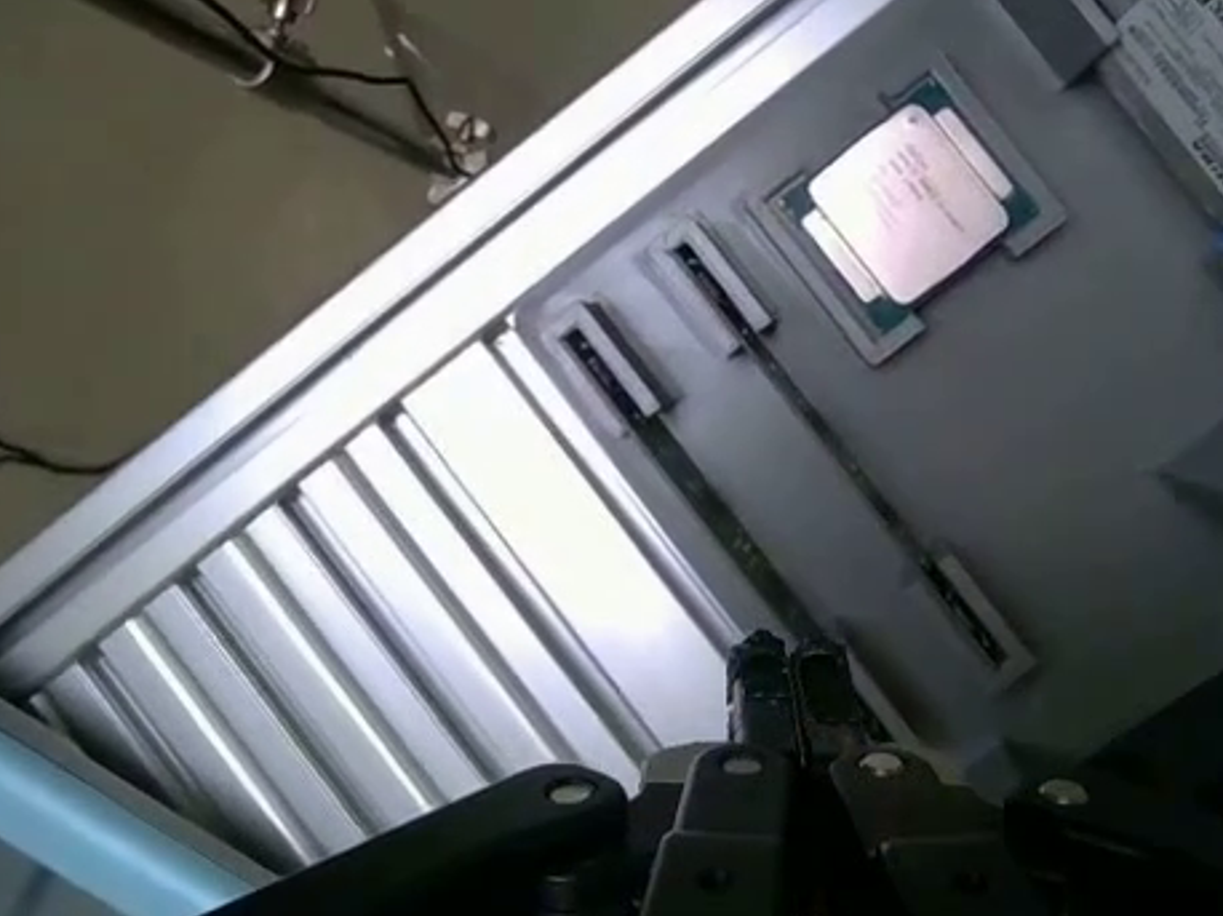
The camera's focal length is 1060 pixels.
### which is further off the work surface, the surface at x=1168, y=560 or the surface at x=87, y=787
the surface at x=87, y=787

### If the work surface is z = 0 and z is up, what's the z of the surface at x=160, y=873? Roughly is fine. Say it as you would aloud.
four centimetres

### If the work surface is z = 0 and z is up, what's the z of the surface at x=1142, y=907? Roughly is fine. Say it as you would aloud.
nineteen centimetres

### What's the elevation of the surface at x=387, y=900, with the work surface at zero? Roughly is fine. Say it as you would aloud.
twenty-one centimetres

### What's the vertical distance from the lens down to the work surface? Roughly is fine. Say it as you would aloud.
twenty-nine centimetres

